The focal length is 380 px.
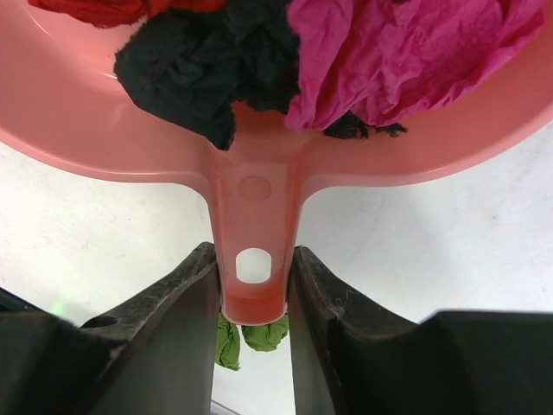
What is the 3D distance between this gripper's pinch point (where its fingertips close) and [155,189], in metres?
0.051

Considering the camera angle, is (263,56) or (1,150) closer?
(263,56)

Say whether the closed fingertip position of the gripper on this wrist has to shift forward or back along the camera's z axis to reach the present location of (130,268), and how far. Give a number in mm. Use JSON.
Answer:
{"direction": "forward", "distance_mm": 42}

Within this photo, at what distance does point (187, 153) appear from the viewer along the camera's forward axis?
102mm

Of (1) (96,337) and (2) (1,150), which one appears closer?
(1) (96,337)

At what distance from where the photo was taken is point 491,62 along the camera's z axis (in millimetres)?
83

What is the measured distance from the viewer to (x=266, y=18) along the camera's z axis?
0.248ft

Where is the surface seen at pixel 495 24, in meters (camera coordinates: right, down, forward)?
(0.047, -0.039, 0.081)

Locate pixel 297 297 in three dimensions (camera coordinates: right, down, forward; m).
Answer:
(0.006, 0.026, 0.107)

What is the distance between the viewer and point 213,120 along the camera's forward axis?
0.283ft

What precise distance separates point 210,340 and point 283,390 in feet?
0.682

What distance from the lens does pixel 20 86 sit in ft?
0.297

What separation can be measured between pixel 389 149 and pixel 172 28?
6.2 cm

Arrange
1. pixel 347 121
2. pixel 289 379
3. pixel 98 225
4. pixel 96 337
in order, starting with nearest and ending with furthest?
pixel 96 337 < pixel 347 121 < pixel 98 225 < pixel 289 379

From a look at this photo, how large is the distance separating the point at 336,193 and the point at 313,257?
0.052m

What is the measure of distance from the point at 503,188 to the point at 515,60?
10.2cm

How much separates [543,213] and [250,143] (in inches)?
6.43

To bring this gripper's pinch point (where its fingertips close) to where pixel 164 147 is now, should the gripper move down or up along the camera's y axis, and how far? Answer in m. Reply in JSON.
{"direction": "up", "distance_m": 0.034}

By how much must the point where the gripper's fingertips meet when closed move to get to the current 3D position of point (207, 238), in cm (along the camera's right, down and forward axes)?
(-2.4, -0.3, 3.2)

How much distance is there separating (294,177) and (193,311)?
0.150 feet

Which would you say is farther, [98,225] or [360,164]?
[98,225]

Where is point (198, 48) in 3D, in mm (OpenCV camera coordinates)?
(-17, -34, 79)

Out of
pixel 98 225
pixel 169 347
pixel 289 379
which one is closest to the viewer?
pixel 169 347

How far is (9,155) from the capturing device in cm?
14.4

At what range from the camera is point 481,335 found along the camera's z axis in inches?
1.31

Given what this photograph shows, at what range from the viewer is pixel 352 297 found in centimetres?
9.0

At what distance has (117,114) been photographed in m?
0.104
